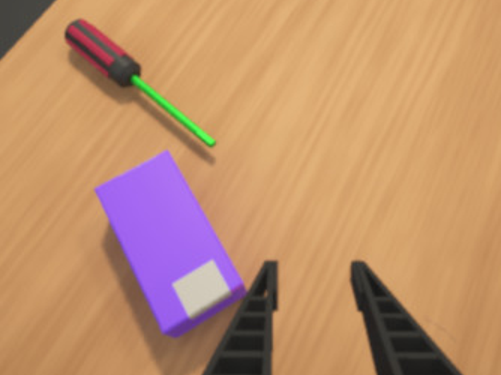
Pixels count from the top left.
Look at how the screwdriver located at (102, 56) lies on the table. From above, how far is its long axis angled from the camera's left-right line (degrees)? 43°
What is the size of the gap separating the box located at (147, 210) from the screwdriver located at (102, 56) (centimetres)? 1.6cm
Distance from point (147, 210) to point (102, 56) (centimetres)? 9.2cm
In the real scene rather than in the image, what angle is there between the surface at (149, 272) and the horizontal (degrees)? 0°
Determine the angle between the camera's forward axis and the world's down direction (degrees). 21°
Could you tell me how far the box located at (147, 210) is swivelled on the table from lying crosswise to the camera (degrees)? 60°
